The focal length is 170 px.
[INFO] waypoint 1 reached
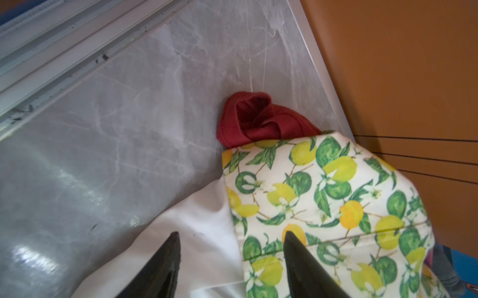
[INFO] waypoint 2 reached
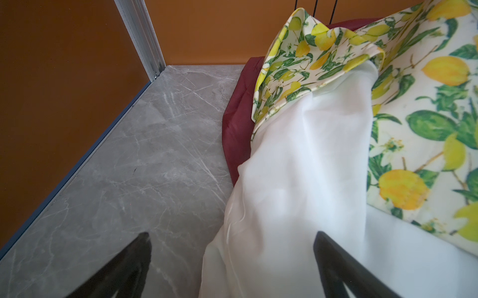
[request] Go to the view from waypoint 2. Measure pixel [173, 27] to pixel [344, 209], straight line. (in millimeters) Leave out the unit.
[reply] 464
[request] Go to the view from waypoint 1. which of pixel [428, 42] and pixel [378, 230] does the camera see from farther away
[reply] pixel [428, 42]
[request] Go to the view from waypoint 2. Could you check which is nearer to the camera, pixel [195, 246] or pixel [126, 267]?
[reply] pixel [126, 267]
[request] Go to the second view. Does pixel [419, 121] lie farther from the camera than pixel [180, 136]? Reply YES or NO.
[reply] NO
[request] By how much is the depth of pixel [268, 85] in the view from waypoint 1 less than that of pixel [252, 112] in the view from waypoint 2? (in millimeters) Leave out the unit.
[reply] 37
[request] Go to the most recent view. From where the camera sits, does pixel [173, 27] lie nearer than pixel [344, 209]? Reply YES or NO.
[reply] NO
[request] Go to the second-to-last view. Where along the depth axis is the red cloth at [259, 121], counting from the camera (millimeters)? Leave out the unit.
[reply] 160
